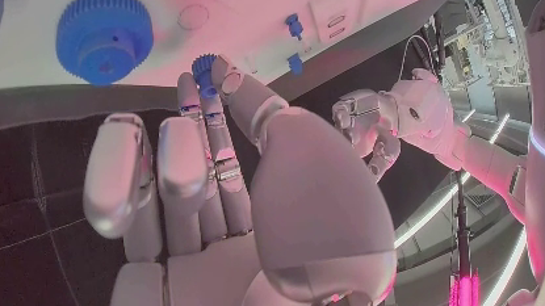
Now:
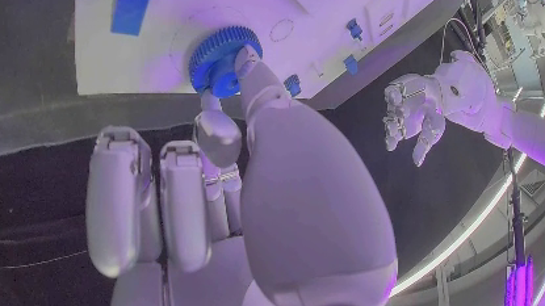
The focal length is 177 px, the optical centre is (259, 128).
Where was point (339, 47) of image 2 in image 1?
[278, 44]
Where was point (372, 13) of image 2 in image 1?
[318, 11]
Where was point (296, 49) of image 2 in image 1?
[217, 41]
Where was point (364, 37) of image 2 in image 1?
[308, 36]
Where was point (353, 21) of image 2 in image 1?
[294, 17]
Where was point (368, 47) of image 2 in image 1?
[314, 49]
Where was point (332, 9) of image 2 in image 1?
out of view
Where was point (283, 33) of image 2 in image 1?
[194, 22]
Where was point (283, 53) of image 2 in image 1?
[200, 45]
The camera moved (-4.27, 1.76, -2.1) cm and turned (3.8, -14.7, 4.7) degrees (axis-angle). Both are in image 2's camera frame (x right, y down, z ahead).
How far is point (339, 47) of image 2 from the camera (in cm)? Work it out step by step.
Same point in image 1: (278, 44)
Lens distortion: too large to triangulate
Estimated depth: about 22.6 cm
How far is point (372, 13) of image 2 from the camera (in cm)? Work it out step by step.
Same point in image 1: (318, 11)
Lens distortion: too large to triangulate
Estimated depth: about 16.3 cm
